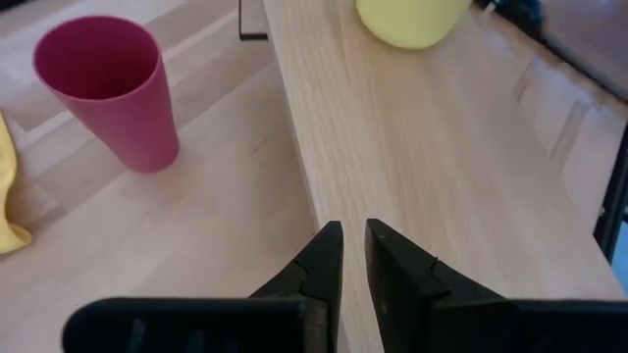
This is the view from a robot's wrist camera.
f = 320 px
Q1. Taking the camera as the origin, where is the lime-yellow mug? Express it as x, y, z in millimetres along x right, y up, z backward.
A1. (69, 115, -232)

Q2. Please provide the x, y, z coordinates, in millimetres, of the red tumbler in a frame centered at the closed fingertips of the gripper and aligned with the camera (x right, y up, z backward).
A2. (-186, 115, -142)

